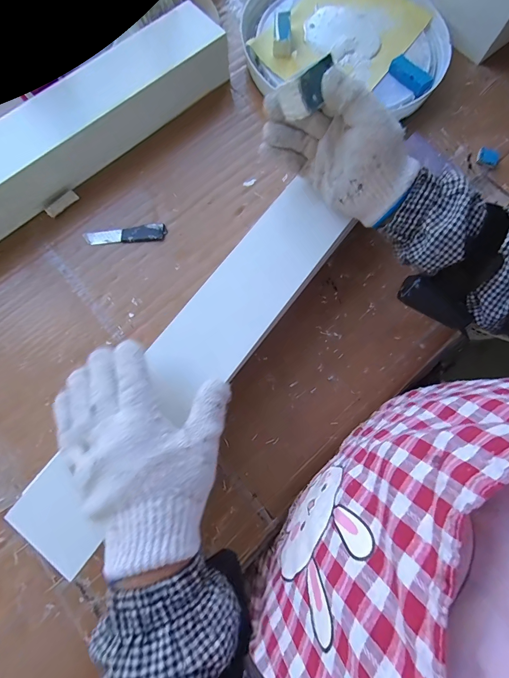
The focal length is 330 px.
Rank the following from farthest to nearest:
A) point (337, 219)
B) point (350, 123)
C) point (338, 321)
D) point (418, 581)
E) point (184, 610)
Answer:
point (338, 321), point (337, 219), point (350, 123), point (184, 610), point (418, 581)

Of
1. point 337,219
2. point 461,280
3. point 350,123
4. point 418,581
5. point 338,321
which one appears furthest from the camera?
point 338,321

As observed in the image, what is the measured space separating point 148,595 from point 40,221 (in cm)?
44.0

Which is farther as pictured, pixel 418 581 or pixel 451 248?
pixel 451 248

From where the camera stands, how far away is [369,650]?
15.8 cm

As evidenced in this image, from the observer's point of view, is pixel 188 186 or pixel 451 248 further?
pixel 188 186

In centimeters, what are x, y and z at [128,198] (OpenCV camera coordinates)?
(-17.1, -19.5, 44.9)

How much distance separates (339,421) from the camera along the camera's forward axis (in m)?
0.39

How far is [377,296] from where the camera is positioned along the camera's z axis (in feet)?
1.36

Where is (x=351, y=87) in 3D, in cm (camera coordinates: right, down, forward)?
(7.9, -20.5, 24.7)

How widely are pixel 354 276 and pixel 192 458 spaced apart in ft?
0.97

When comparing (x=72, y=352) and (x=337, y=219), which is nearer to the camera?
(x=337, y=219)

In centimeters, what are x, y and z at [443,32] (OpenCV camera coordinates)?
(29.5, -47.8, 45.6)

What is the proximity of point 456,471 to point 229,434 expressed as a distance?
270 mm

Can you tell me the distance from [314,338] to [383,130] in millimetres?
230

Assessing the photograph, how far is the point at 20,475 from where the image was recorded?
39.7 centimetres

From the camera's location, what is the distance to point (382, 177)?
10.74 inches

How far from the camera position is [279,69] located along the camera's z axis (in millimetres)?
462

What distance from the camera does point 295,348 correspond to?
1.326 feet

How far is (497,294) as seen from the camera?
0.29 metres

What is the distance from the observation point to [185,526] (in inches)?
9.61

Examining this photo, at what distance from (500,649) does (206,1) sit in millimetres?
748

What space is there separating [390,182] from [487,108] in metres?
0.38
